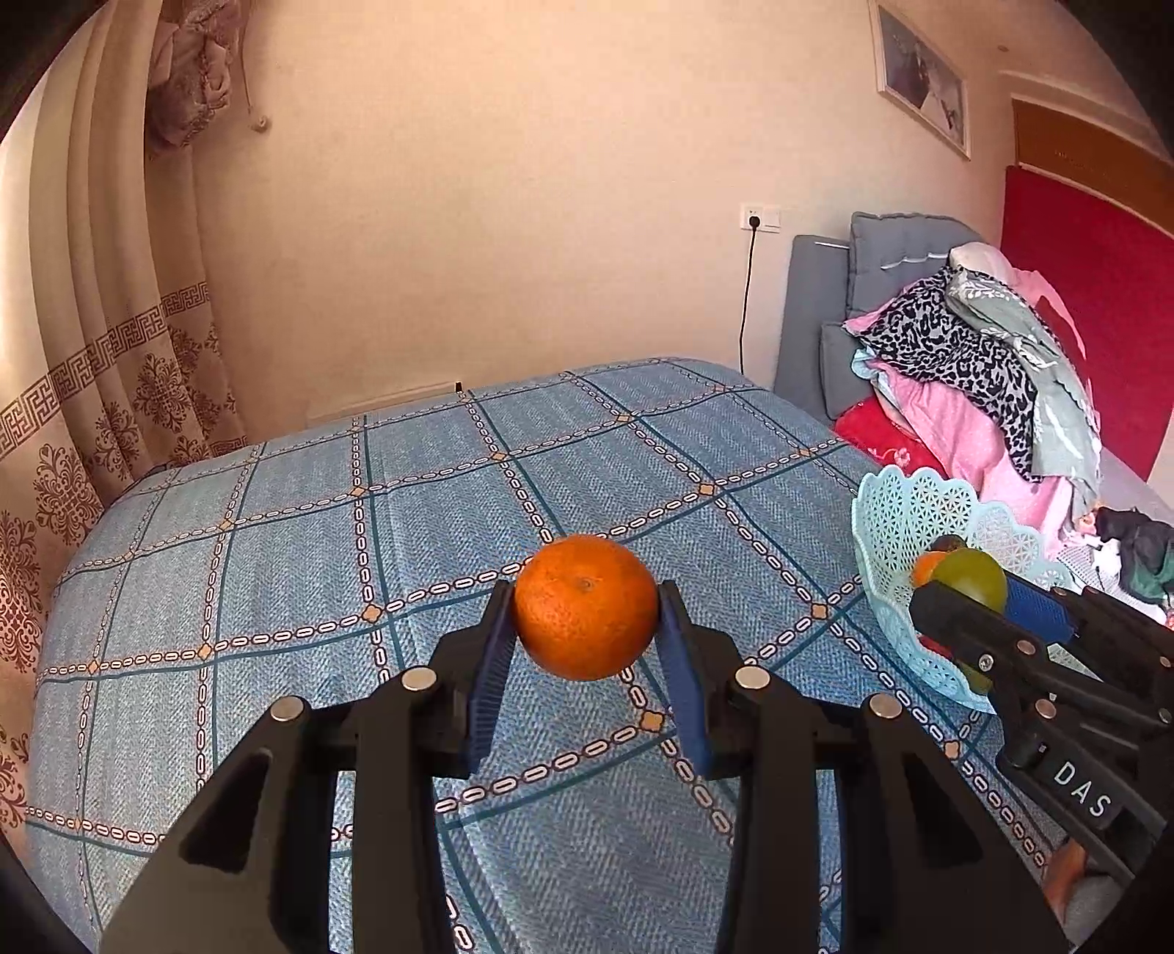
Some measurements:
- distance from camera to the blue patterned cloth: 278 mm
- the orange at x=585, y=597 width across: 37 mm
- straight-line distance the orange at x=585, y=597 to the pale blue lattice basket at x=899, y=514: 298 mm
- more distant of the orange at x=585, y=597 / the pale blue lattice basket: the pale blue lattice basket
